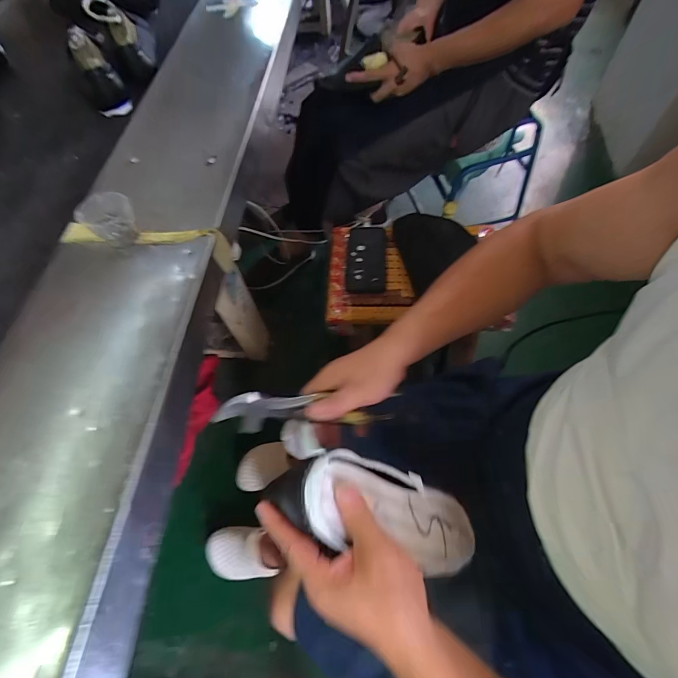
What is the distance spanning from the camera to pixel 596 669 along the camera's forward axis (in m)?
0.345

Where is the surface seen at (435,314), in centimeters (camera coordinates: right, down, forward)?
(10.5, -2.7, 40.0)

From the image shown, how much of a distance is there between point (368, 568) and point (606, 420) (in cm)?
23.1

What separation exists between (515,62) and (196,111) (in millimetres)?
676

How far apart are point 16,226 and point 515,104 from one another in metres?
1.021

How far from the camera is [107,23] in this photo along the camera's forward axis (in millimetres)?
722

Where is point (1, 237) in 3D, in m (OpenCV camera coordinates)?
(-0.538, -0.162, 0.590)

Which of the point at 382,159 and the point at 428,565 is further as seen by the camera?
the point at 382,159

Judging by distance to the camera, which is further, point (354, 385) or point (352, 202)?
point (352, 202)

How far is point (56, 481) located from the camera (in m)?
0.374

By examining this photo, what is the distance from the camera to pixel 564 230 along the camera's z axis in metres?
0.376

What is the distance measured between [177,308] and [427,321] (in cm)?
30.0

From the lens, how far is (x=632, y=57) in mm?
1289

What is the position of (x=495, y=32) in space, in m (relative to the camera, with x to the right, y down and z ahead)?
(0.310, -0.606, 0.732)

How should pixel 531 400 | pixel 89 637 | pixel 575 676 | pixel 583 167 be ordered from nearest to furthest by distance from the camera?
1. pixel 89 637
2. pixel 575 676
3. pixel 531 400
4. pixel 583 167

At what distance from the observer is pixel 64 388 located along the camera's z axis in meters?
0.417

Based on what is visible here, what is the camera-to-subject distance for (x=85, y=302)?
469 mm

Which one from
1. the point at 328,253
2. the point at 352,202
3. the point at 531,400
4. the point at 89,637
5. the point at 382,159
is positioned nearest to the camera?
the point at 89,637

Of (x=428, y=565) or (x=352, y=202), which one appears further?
(x=352, y=202)

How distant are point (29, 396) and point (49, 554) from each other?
172mm

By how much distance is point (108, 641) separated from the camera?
0.322m

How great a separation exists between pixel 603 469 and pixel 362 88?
36.27 inches

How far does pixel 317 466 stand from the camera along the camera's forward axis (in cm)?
31.0
